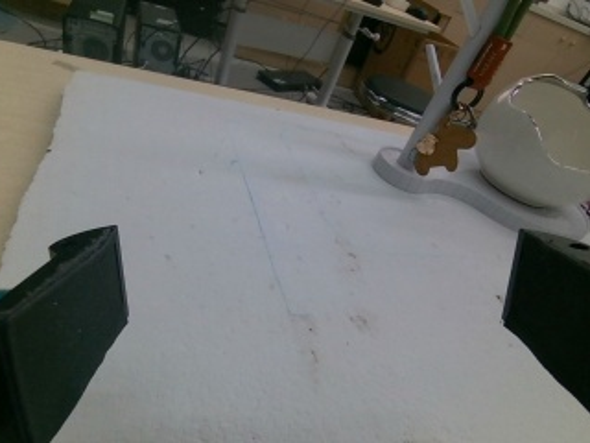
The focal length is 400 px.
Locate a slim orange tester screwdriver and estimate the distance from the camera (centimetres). No slim orange tester screwdriver visible
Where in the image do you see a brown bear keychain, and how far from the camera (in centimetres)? x=439, y=150, 35 cm
